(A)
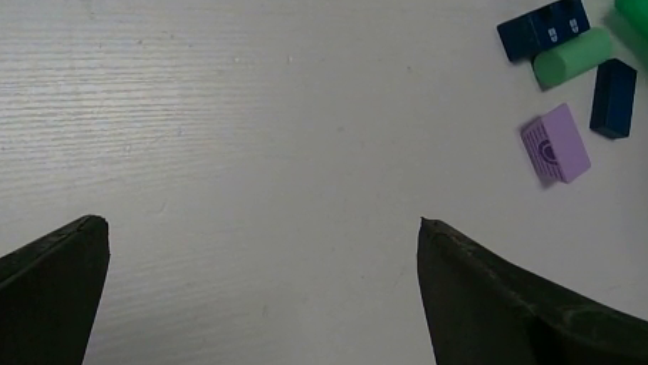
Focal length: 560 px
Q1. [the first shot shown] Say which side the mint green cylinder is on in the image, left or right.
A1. right

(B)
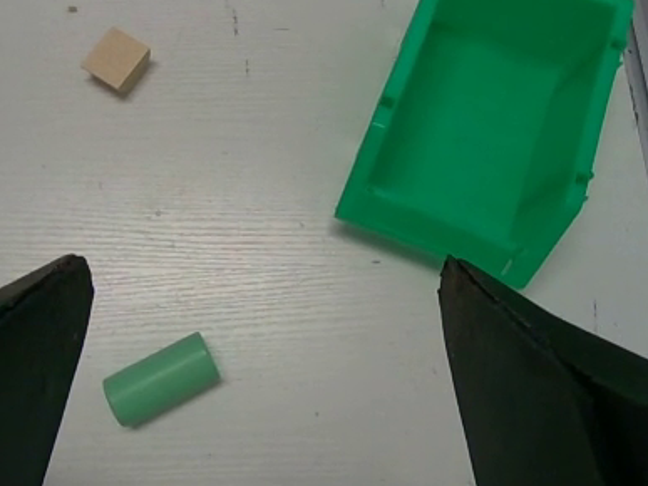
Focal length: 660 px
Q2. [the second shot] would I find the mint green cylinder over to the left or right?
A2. left

